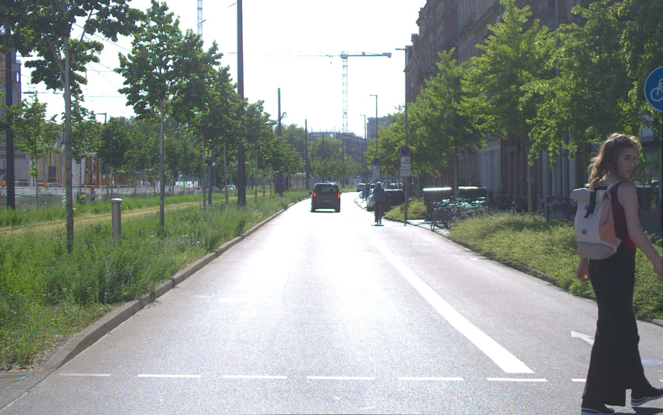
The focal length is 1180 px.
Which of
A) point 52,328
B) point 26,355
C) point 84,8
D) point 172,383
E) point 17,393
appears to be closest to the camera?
point 17,393

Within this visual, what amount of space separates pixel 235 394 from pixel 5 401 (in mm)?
1646

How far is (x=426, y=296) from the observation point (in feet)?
56.6

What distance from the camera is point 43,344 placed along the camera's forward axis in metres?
10.3

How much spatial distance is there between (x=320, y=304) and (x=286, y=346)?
4.22 m

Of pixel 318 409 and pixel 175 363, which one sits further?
pixel 175 363

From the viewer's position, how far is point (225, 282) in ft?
62.0

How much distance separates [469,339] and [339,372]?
261 centimetres

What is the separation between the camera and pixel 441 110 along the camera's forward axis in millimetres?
55157

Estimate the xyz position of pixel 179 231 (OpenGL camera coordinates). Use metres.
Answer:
(-3.40, -0.64, -26.75)

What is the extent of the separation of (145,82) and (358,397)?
1886cm

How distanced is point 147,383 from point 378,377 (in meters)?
1.92

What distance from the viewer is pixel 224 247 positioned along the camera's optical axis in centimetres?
2625

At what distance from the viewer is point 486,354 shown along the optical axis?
1122 cm

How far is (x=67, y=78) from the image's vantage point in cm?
1685

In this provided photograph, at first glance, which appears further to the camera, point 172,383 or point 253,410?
point 172,383

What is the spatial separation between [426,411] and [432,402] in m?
0.38

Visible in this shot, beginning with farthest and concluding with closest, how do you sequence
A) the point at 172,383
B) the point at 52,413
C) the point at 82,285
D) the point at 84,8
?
the point at 84,8 → the point at 82,285 → the point at 172,383 → the point at 52,413

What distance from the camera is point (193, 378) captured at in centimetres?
951

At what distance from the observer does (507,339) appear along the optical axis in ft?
40.6

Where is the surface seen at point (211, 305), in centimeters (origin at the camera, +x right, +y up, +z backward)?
(-153, -132, -1536)

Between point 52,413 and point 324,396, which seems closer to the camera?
point 52,413

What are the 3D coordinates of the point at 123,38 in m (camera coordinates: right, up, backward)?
(-2.82, 2.23, -16.17)
